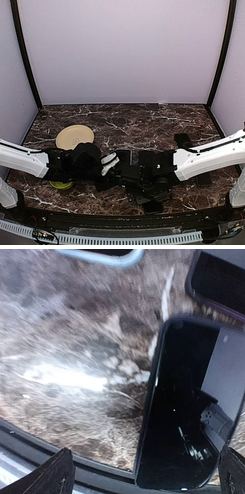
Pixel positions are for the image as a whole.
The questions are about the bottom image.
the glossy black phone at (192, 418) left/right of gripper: right
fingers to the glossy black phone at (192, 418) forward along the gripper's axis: 3.8 centimetres
